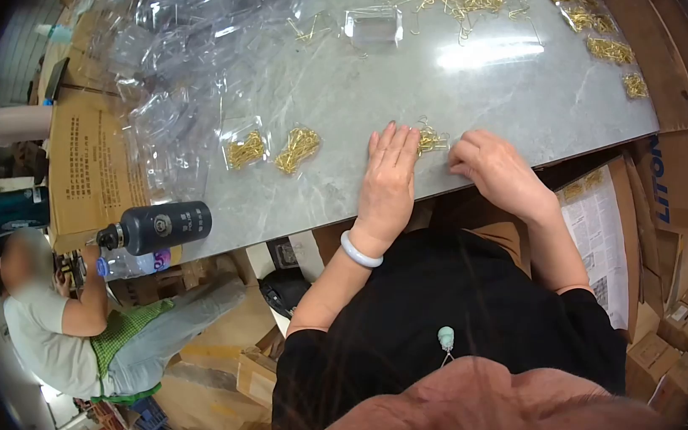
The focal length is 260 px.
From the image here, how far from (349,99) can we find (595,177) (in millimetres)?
648

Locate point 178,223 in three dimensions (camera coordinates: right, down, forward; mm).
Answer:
(-258, 14, 343)

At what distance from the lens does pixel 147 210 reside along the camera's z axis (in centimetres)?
29.6

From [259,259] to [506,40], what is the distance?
790 mm

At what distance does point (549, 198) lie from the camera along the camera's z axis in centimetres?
22.7

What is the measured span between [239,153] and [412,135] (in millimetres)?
265

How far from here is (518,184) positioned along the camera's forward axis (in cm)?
23.4

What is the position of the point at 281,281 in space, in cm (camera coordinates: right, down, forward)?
(-17.5, 18.3, 68.7)

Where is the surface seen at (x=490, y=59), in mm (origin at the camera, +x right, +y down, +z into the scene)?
(216, -234, 290)

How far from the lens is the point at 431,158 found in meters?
0.33

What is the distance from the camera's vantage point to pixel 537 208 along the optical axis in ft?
0.75

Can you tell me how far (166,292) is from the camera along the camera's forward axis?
1.19 meters

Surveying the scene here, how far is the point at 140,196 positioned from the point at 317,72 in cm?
39.5

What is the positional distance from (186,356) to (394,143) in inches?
81.37

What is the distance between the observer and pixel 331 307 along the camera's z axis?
32.6 cm

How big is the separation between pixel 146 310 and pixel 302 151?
0.77 metres

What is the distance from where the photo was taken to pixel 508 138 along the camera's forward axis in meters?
0.30

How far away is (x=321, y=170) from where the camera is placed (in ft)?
1.21
